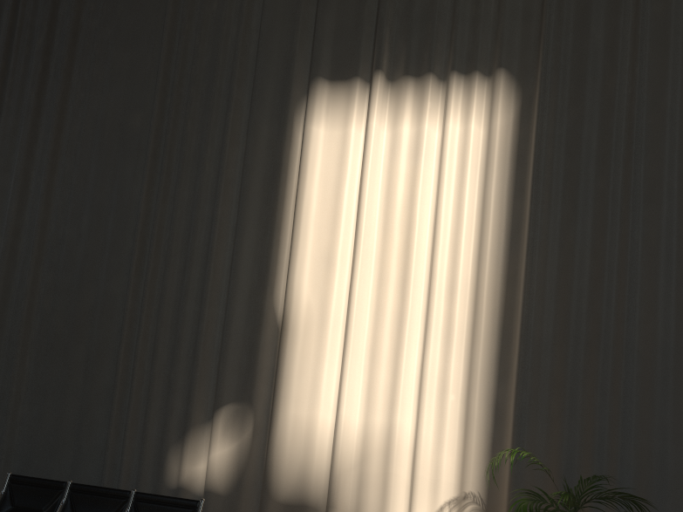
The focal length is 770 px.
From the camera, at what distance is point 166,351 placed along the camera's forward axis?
680 cm

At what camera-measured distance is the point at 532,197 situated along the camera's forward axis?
5944 mm

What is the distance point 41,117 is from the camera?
798 cm

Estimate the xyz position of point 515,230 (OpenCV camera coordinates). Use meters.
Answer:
(1.35, -0.19, 6.03)

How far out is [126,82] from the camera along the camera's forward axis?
7665mm

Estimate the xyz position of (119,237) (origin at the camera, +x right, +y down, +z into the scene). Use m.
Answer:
(-2.05, -0.16, 7.23)

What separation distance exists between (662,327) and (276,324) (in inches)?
121

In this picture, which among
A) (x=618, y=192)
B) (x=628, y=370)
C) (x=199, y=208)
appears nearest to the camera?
(x=628, y=370)

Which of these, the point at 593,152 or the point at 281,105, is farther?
the point at 281,105

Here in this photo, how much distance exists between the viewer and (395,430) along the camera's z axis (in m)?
5.87

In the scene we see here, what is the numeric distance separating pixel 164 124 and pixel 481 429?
13.4ft

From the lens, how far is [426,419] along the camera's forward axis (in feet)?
19.1

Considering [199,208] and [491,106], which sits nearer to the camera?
[491,106]

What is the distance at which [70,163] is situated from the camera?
7.66 meters

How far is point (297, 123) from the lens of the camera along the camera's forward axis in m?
6.94

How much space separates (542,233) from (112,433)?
406 cm

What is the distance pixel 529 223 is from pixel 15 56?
5.55 meters

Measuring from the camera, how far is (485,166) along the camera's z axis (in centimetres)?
625

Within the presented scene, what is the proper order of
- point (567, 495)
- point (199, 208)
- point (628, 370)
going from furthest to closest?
point (199, 208), point (628, 370), point (567, 495)

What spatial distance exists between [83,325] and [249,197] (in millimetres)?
1982

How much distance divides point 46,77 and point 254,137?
2549 mm

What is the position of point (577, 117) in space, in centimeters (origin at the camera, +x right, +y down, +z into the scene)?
(182, -106, 607)

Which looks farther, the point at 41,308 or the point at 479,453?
the point at 41,308
